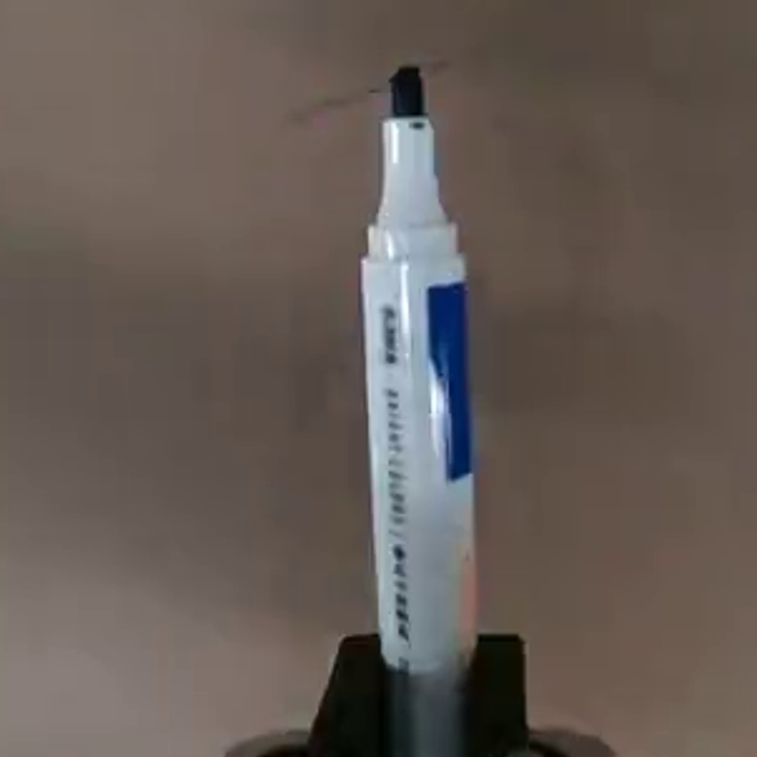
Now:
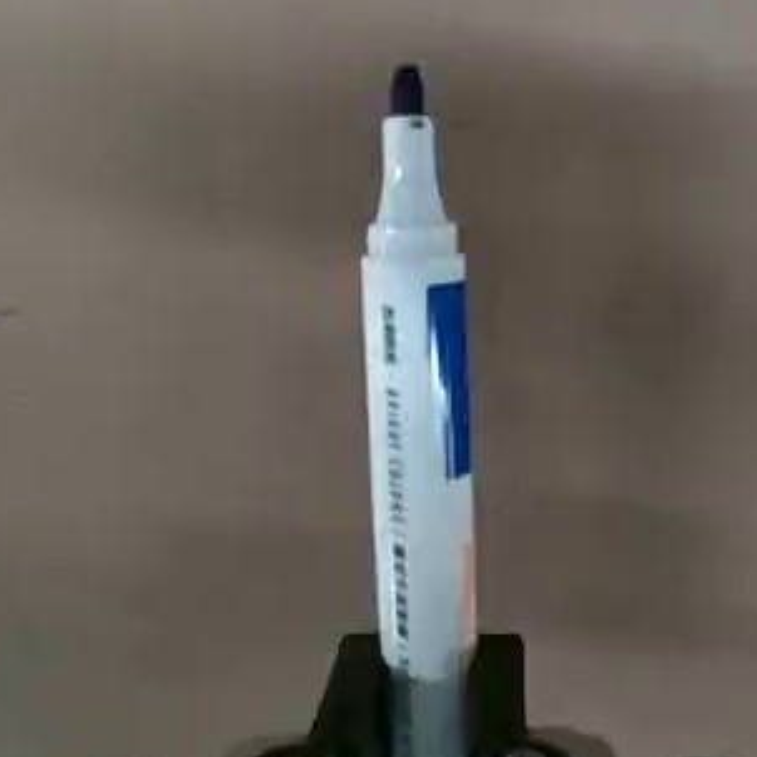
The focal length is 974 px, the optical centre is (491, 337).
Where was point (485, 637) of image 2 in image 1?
on the gripper
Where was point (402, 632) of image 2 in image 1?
moved
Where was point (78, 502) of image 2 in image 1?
[487, 230]
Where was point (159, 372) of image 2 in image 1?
[558, 112]
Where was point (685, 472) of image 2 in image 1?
out of view
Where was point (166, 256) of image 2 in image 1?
[565, 10]
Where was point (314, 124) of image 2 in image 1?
out of view
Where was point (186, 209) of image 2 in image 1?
out of view
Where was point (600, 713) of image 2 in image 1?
out of view
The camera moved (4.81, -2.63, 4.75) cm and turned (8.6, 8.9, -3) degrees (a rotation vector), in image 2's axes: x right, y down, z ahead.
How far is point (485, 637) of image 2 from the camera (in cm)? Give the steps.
Match in image 1: it moves with the camera, so can't triangulate
Depth by eye ≈ 14.9 cm
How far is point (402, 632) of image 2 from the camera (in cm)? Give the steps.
Match in image 1: it moved, so can't triangulate
Depth by eye ≈ 13.2 cm
